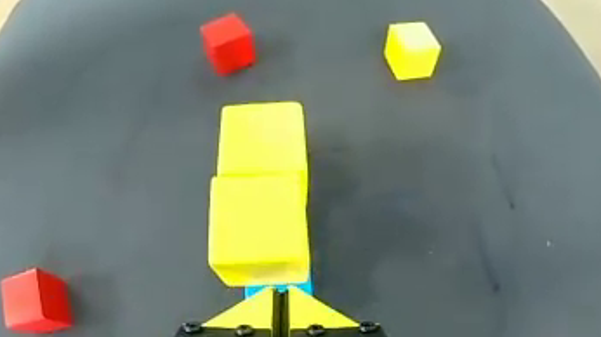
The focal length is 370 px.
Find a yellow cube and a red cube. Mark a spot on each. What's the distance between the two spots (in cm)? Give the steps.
Yellow cube: at (412, 49), depth ≈ 24.2 cm
Red cube: at (226, 39), depth ≈ 25.1 cm
Gap in the image plane ≈ 13.2 cm
Depth gap = 25.1 − 24.2 = 0.9 cm
Straight-line distance = √(gap in the image plane² + depth gap²) = √(13.2² + 0.9²) = 13.2 cm
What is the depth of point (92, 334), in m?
0.170
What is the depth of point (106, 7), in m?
0.342
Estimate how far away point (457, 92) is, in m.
0.255
